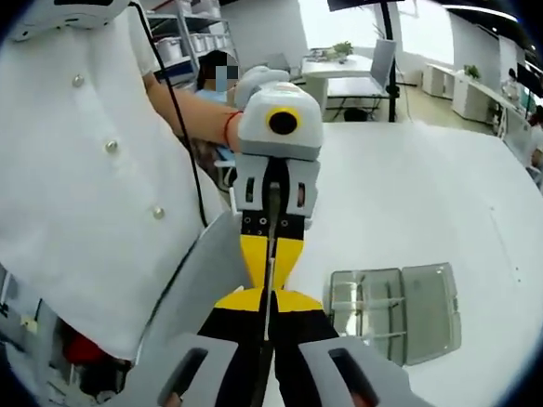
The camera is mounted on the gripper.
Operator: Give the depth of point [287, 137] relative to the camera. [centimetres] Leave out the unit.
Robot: 15.9
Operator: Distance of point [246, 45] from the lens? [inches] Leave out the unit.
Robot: 110.6
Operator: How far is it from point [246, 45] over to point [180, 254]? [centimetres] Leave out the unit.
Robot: 401.7
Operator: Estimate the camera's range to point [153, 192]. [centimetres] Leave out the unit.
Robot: 18.8
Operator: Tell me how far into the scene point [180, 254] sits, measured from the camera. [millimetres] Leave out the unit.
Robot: 221
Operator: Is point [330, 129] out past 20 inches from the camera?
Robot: Yes
